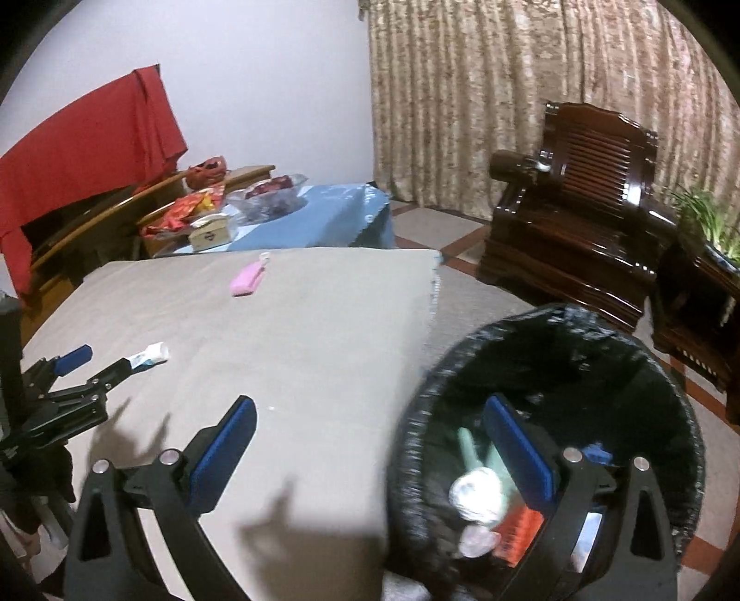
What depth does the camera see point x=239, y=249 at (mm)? 605 millimetres
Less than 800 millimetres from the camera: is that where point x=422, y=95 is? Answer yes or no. no
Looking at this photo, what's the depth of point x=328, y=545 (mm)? 163 millimetres
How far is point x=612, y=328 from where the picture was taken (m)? 0.24 metres
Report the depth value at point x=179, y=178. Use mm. 1080 millimetres
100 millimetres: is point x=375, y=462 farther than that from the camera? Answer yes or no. yes
